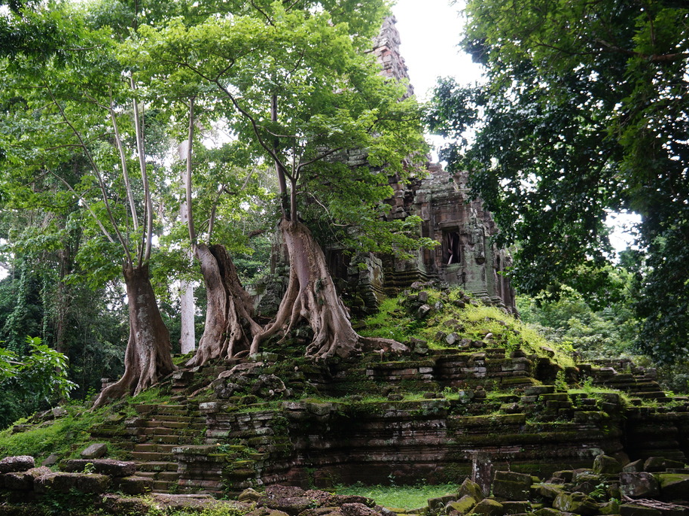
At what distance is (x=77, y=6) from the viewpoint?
14146 mm

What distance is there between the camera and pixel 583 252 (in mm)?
9184

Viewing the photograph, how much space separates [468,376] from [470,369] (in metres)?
0.13

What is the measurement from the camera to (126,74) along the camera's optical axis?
46.0 feet

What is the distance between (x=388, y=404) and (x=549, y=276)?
11.0ft

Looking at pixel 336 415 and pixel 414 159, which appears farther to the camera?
pixel 414 159

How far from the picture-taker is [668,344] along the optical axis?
875 cm

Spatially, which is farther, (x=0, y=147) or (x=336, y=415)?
(x=336, y=415)

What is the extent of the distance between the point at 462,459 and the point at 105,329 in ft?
45.9

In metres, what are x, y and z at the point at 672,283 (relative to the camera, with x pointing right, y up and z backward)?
(4.58, -0.36, -8.53)

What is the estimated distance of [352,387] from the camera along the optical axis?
11495 mm

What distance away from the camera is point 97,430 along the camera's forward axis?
11138mm

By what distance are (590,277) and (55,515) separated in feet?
26.0

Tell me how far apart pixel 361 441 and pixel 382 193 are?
20.0 feet

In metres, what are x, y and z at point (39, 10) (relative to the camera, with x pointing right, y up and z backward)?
(-3.76, 3.05, -7.41)

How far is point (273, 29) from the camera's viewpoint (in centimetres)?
1138

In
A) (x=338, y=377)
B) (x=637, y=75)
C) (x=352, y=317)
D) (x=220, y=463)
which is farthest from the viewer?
(x=352, y=317)

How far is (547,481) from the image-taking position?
7643 mm

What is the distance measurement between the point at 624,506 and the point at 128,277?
1118cm

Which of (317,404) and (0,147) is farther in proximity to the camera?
(317,404)

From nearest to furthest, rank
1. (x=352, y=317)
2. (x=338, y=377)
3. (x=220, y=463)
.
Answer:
(x=220, y=463), (x=338, y=377), (x=352, y=317)

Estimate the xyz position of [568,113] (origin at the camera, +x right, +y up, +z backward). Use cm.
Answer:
(324, 208, -878)

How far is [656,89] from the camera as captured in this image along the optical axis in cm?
598
